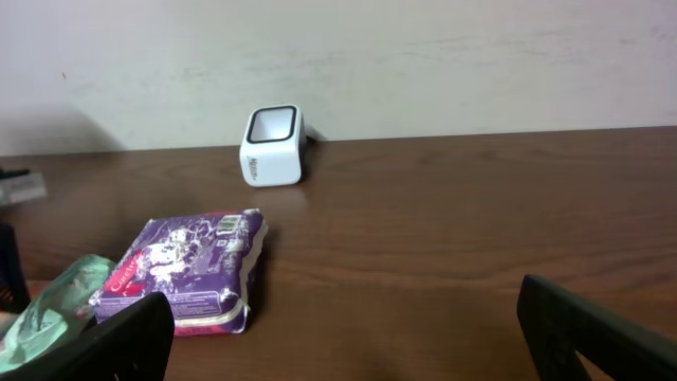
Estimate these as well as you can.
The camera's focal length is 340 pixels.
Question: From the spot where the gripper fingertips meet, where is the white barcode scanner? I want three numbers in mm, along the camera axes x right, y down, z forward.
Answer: (-89, -102, 399)

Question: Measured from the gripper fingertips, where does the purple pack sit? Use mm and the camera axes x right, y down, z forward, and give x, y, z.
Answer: (-127, 24, 208)

